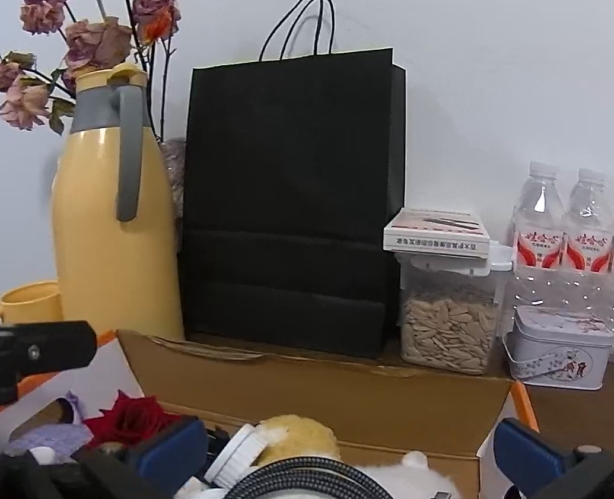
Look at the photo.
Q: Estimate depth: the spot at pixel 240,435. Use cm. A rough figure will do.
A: ~22 cm
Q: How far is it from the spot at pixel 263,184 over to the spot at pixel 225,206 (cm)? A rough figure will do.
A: ~6 cm
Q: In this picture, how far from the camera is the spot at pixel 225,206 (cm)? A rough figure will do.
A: ~52 cm
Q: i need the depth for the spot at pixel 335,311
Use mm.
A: ~479 mm
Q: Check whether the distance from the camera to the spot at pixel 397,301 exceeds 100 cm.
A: nope
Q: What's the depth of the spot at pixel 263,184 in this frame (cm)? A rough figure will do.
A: ~50 cm
